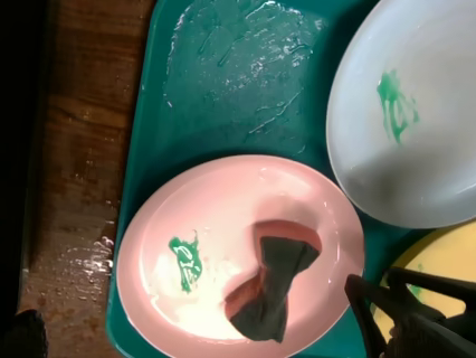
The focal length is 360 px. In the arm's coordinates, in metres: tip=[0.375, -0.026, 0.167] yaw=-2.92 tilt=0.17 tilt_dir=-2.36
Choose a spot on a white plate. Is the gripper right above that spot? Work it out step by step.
White plate: at (475, 56)
Spot straight below the gripper: (187, 162)
Error right in the picture: about 0.202 m
Error up in the picture: about 0.072 m
Picture right, in the arm's axes = (cos(yaw), sin(yaw)) = (cos(-2.92), sin(-2.92)) = (-0.976, -0.220)
Picture up, in the arm's axes = (-sin(yaw), cos(yaw)) = (0.220, -0.976)
Move = error right * picture right + error up * picture up = 0.202 * (-0.976, -0.220) + 0.072 * (0.220, -0.976) = (-0.181, -0.115) m
New position = tip + move = (0.375, -0.026) + (-0.181, -0.115) = (0.194, -0.141) m
Distance to move = sqrt((-0.181)^2 + (-0.115)^2) = 0.214 m
Lined up (within 0.02 m)? 0.214 >= 0.02, so no
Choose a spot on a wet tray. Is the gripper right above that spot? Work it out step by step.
Wet tray: at (241, 57)
Spot straight below the gripper: (187, 162)
Error right in the picture: about 0.037 m
Error up in the picture: about 0.070 m
Picture right, in the arm's axes = (cos(yaw), sin(yaw)) = (cos(-2.92), sin(-2.92)) = (-0.976, -0.220)
Picture up, in the arm's axes = (-sin(yaw), cos(yaw)) = (0.220, -0.976)
Move = error right * picture right + error up * picture up = 0.037 * (-0.976, -0.220) + 0.070 * (0.220, -0.976) = (-0.021, -0.076) m
New position = tip + move = (0.375, -0.026) + (-0.021, -0.076) = (0.354, -0.102) m
Distance to move = sqrt((-0.021)^2 + (-0.076)^2) = 0.079 m
Lined up (within 0.02 m)? 0.079 >= 0.02, so no
